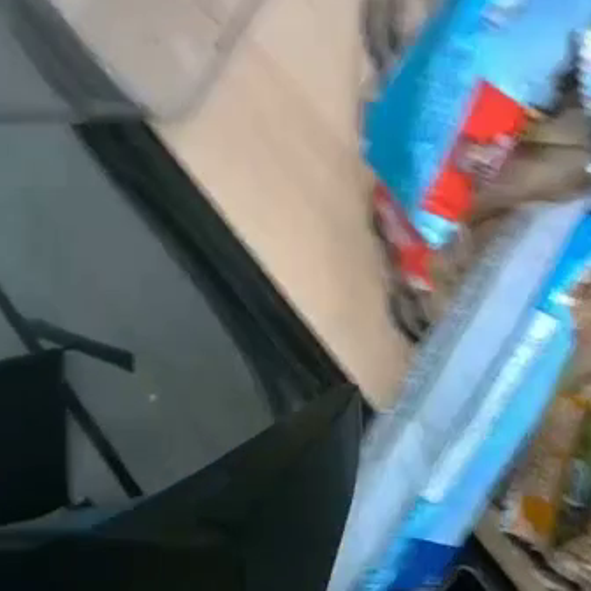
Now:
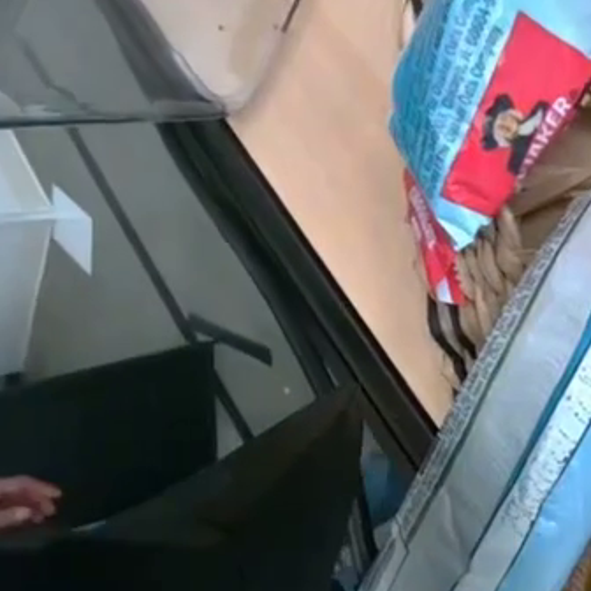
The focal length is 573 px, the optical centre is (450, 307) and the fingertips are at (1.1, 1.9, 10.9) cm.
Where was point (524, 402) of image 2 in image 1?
[479, 359]
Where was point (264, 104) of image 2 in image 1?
[194, 113]
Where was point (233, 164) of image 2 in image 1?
[160, 166]
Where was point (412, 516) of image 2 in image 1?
[387, 441]
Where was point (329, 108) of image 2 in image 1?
[267, 127]
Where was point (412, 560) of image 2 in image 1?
[389, 471]
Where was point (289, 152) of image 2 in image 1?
[221, 158]
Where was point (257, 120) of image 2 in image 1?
[187, 127]
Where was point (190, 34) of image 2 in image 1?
[116, 42]
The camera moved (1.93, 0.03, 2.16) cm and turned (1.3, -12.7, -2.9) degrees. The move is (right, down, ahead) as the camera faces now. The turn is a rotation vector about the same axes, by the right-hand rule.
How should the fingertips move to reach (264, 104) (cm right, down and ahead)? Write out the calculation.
In image 1: (194, 113)
Lens distortion: small
With the camera's turn undone = (194, 113) rotated by (-1.3, 12.7, 2.9) degrees = (345, 131)
Disparity in x = 345 - 264 = 81 px
Pixels from centre = 345 - 450 = -105 px
Depth = (focal length × move right - pixels from centre × move ahead) / disparity = (573 × 1.93 - (-105) × 2.16) / 81 = (1105.89 - (-226.8)) / 81 = 1332.69 / 81 = 16.5 cm
Right of the camera = (x - centre x) × depth / focal length = (264 - 450) × 16.5 / 573 = -5.4 cm
Down from the camera = (y - centre y) × depth / focal length = (104 - 307) × 16.5 / 573 = -5.8 cm
From the fingertips = (right, down, depth) - fingertips = (-5.4, -5.8, 16.5) - (1.1, 1.9, 10.9) = (-6.5, -7.7, 5.6) cm
If I closed now, would that point be between the fingertips? no
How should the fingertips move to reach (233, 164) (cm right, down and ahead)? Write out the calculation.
In image 1: (160, 166)
Lens distortion: small
With the camera's turn undone = (160, 166) rotated by (-1.3, 12.7, 2.9) degrees = (313, 180)
Disparity in x = 313 - 233 = 80 px
Pixels from centre = 313 - 450 = -137 px
Depth = (focal length × move right - pixels from centre × move ahead) / disparity = (573 × 1.93 - (-137) × 2.16) / 80 = (1105.89 - (-295.92)) / 80 = 1401.81 / 80 = 17.5 cm
Right of the camera = (x - centre x) × depth / focal length = (233 - 450) × 17.5 / 573 = -6.6 cm
Down from the camera = (y - centre y) × depth / focal length = (164 - 307) × 17.5 / 573 = -4.4 cm
From the fingertips = (right, down, depth) - fingertips = (-6.6, -4.4, 17.5) - (1.1, 1.9, 10.9) = (-7.7, -6.3, 6.6) cm
If I closed now, would that point be between the fingertips? no
